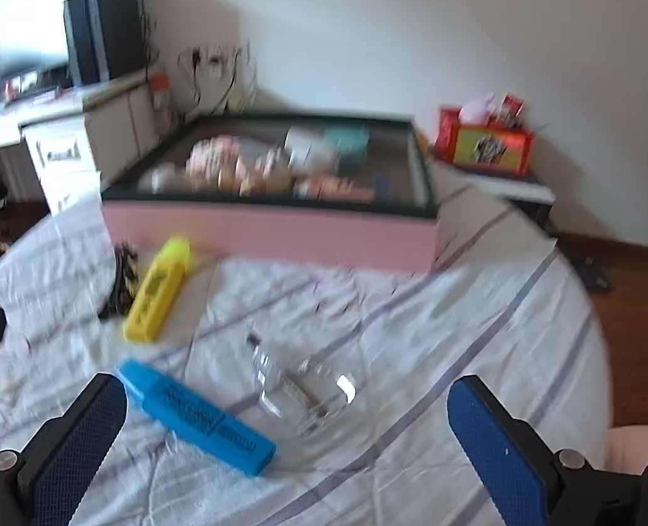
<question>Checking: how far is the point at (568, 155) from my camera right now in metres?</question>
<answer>1.38</answer>
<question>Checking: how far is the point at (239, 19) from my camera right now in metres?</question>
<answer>1.22</answer>
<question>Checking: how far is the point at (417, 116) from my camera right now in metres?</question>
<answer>1.39</answer>
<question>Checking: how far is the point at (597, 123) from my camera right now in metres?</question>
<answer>1.27</answer>
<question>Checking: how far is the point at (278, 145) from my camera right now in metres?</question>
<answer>0.48</answer>
